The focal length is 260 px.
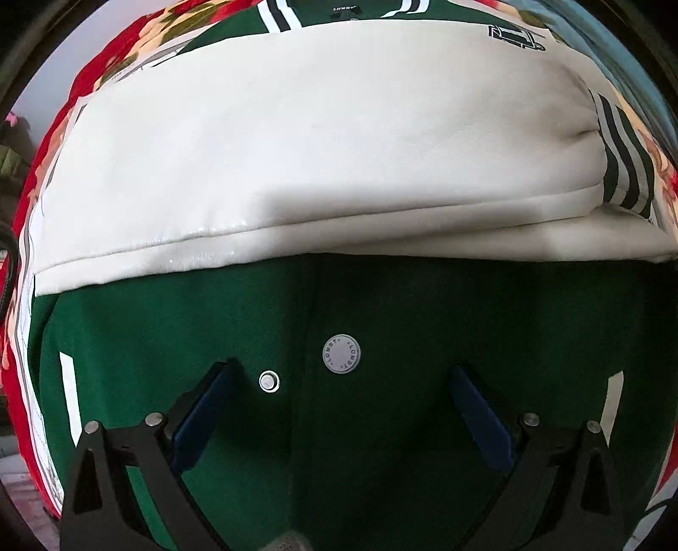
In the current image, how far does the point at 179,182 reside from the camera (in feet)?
0.411

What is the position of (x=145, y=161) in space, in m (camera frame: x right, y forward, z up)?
(-0.144, 0.135, 0.092)

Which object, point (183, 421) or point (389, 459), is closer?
point (183, 421)

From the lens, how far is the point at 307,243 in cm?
10.9

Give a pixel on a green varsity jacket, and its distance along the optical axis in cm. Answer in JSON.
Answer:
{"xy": [382, 305], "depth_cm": 10.7}

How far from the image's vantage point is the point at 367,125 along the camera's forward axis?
0.116 metres

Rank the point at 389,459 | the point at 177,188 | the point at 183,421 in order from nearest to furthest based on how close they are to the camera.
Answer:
the point at 183,421
the point at 389,459
the point at 177,188

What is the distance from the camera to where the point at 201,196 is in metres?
0.121

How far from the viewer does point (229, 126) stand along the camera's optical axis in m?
0.129

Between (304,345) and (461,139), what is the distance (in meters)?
0.129

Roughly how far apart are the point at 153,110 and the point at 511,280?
302 mm

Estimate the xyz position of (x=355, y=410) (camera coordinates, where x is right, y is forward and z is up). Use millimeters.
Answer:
(6, 102, -54)

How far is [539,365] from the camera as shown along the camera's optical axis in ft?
0.321

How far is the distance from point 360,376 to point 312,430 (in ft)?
0.110

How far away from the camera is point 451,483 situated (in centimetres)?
9.2

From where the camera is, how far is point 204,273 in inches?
4.57

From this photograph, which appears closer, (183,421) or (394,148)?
(183,421)

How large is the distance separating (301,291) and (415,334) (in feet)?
0.171

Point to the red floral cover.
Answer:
(127,47)
